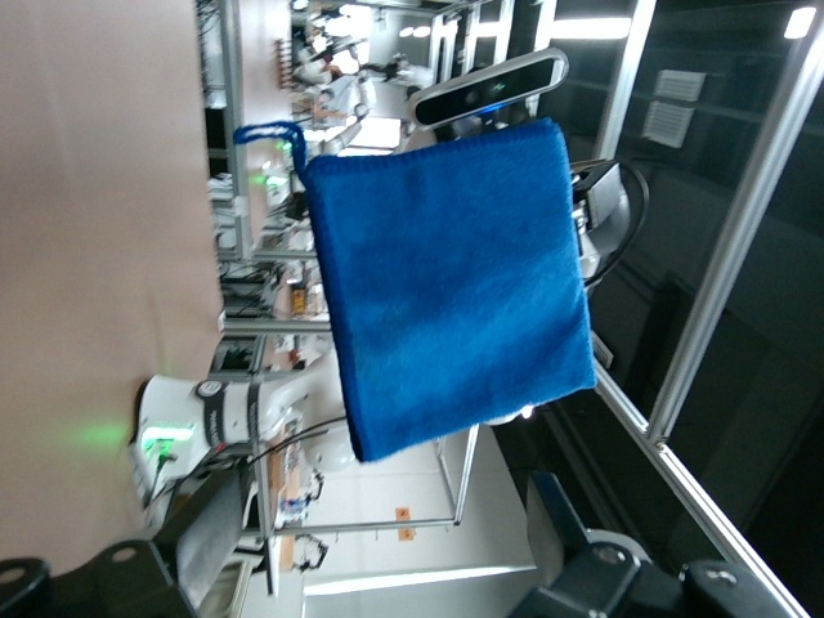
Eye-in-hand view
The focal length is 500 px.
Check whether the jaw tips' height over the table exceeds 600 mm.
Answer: no
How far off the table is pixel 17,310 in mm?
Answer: 0
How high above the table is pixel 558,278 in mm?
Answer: 454
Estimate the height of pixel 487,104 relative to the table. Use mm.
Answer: 444
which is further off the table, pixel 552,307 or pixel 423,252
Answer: pixel 552,307
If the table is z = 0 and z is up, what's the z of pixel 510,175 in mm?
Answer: 423
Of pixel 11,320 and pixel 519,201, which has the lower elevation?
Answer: pixel 11,320
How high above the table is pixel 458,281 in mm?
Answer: 399
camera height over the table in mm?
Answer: 335
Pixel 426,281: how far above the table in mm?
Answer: 382
